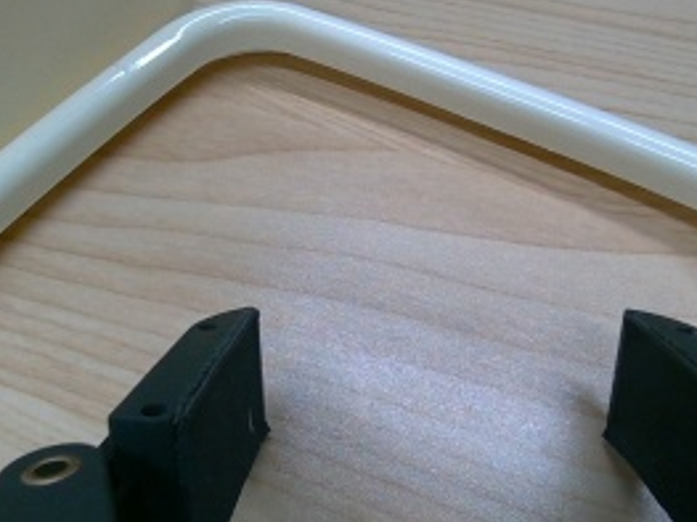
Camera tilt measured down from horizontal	55 degrees
